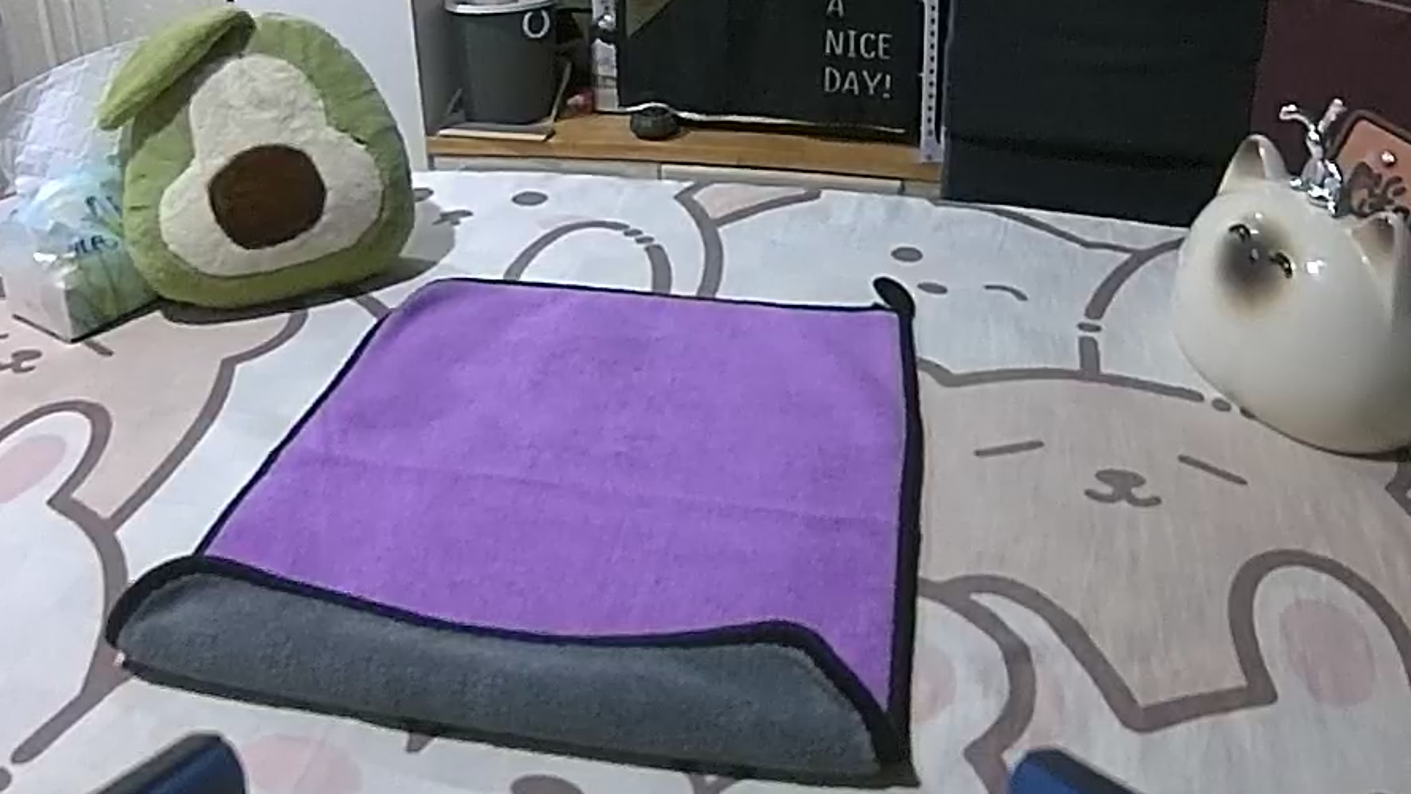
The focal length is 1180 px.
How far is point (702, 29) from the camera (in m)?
2.249
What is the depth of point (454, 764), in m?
0.396
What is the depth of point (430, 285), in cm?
67.5
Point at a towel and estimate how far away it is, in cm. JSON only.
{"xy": [600, 485], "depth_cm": 51.8}
